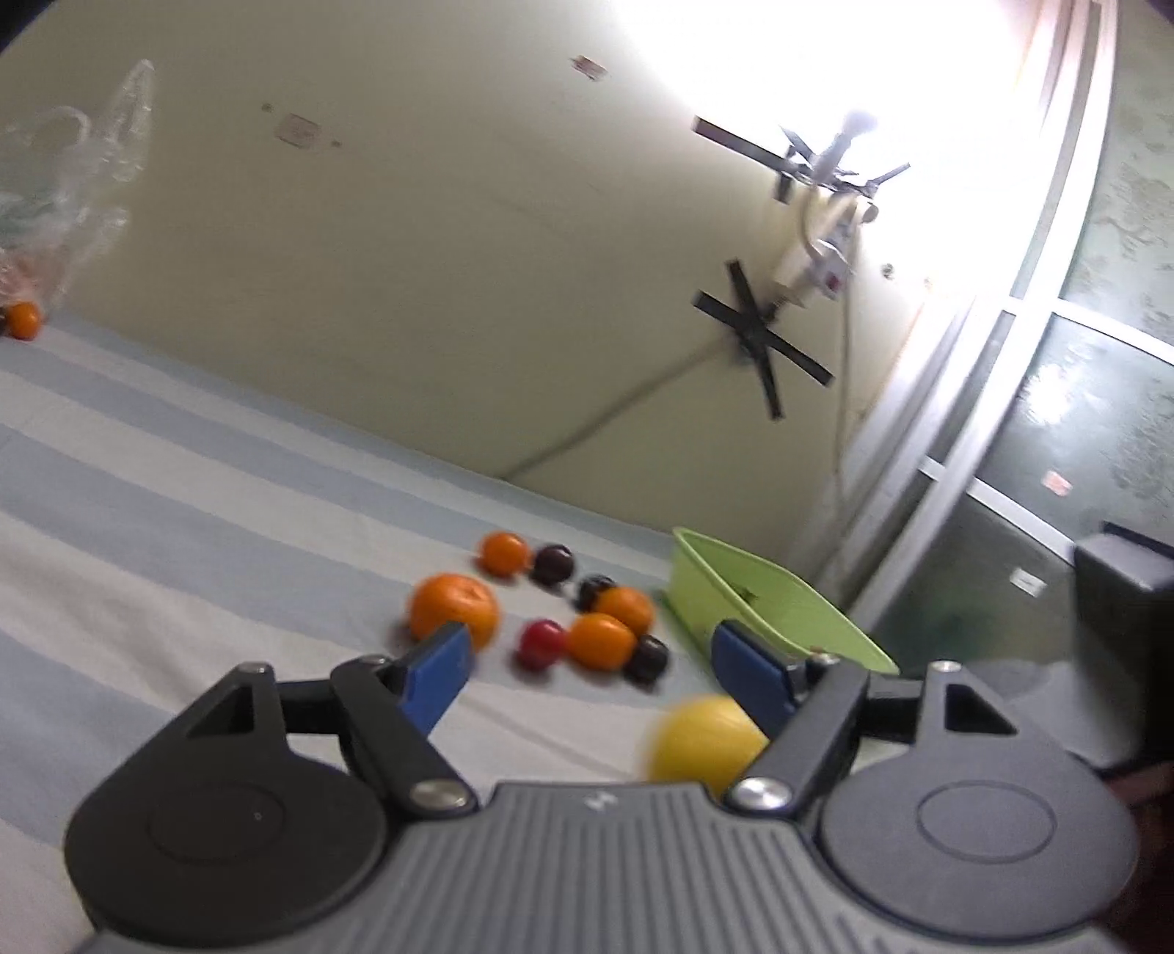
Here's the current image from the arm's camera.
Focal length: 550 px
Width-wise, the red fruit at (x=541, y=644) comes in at 0.022 metres.
